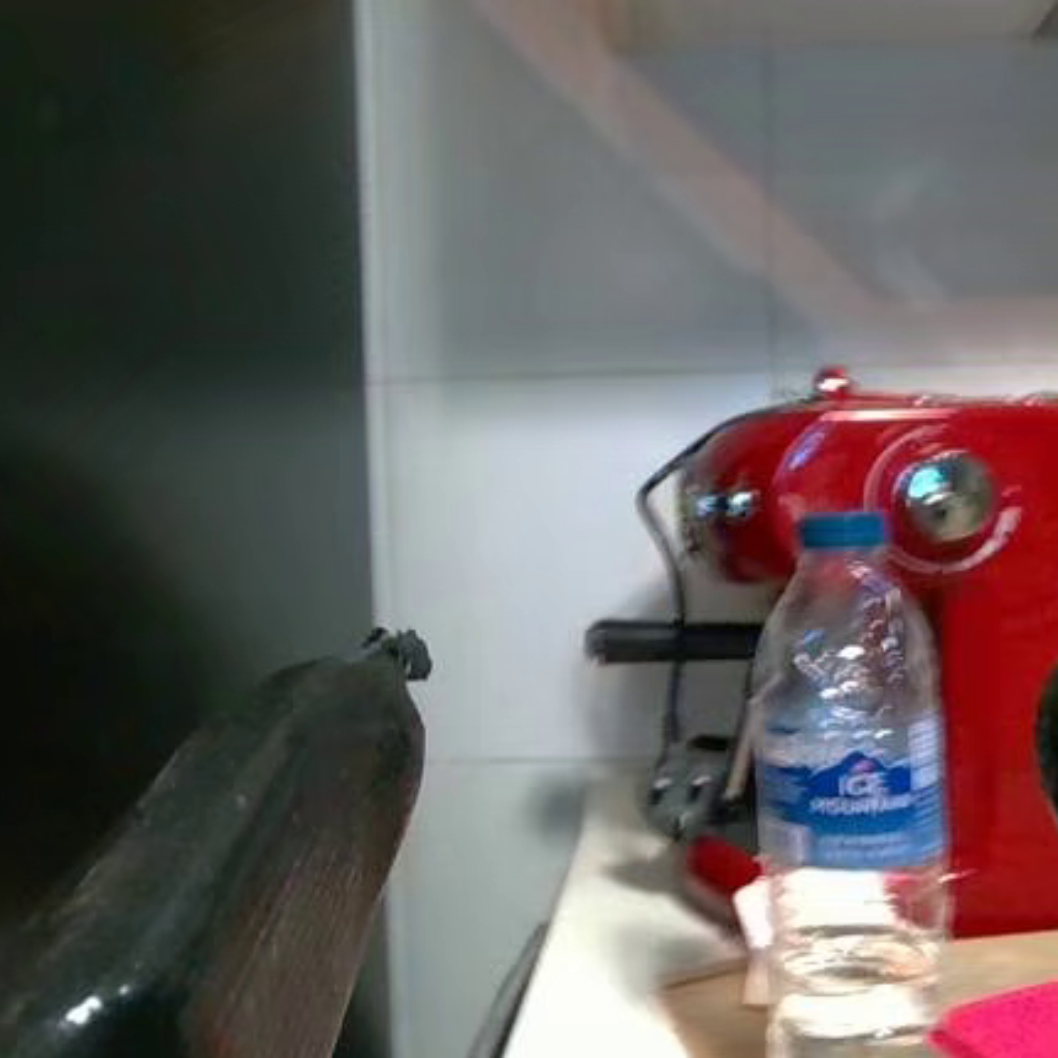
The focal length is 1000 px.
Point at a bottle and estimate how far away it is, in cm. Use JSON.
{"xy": [852, 825], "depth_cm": 31.5}
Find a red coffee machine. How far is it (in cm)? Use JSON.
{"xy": [1027, 505], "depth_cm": 48.2}
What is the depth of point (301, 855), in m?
0.069
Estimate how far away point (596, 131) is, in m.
0.702
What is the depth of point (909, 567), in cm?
48.8
